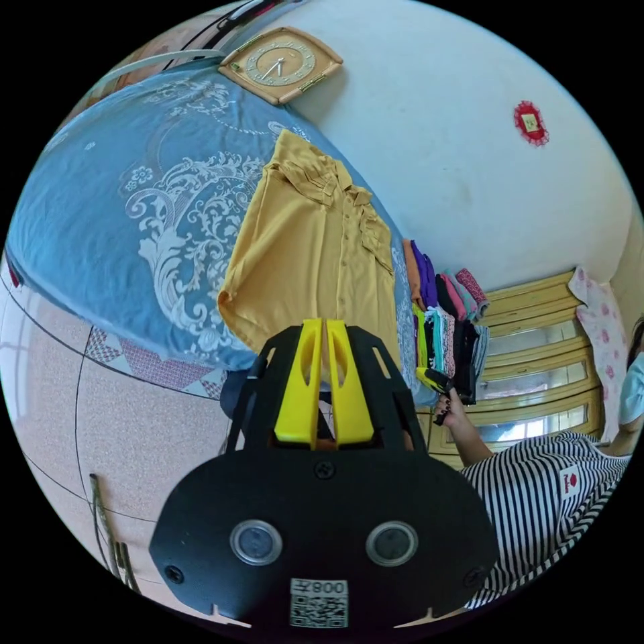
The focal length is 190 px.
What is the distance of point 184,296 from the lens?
0.804 ft

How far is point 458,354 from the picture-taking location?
1.152 m

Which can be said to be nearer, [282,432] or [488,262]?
[282,432]

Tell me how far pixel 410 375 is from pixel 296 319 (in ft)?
2.384

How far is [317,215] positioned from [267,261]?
29.7cm

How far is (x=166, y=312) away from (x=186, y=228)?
0.153 m

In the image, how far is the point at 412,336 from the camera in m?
0.982

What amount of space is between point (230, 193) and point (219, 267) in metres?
0.195

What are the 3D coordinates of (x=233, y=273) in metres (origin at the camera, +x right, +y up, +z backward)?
(-0.153, 0.093, -0.291)

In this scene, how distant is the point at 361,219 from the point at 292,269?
22.54 inches

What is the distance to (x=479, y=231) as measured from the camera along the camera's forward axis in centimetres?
110.2

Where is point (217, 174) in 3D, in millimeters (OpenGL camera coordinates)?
(-242, 348, -301)

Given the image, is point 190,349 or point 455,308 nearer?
point 190,349

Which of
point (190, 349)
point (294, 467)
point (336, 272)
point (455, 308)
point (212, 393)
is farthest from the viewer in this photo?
point (455, 308)

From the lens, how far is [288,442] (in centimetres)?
6.1

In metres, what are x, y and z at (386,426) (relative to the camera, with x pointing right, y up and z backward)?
(0.023, -0.037, -0.062)

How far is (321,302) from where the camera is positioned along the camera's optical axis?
1.535 feet

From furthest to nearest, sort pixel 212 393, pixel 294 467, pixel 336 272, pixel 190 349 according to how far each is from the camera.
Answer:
1. pixel 212 393
2. pixel 336 272
3. pixel 190 349
4. pixel 294 467

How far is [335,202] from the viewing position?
0.654 metres

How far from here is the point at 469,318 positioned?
1.316 metres

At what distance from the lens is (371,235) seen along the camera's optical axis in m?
0.810

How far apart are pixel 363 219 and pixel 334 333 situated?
868 mm

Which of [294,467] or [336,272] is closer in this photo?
[294,467]
